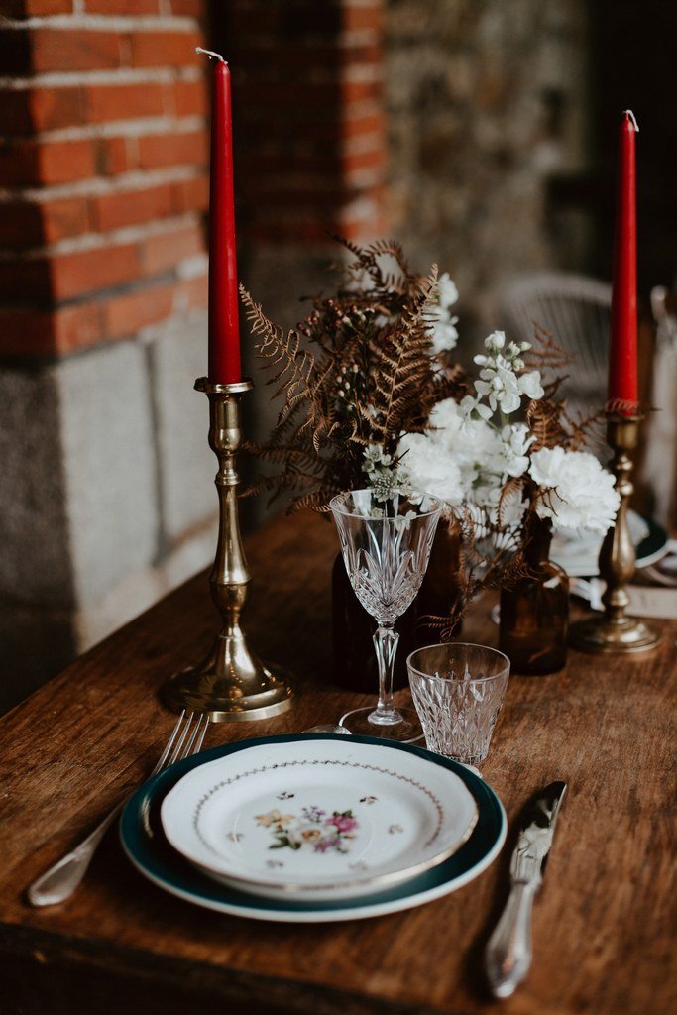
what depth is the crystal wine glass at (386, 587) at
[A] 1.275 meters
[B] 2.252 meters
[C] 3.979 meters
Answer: [A]
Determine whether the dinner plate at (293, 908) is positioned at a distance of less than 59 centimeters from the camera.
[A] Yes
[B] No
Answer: [B]
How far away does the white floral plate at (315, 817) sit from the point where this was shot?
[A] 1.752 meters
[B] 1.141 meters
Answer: [B]
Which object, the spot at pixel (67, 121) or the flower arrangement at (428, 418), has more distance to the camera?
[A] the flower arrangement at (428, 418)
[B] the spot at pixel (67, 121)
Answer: [B]
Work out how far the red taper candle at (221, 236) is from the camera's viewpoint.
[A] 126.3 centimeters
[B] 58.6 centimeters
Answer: [A]
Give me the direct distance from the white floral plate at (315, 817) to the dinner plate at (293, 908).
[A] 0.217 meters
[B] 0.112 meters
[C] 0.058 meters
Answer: [B]
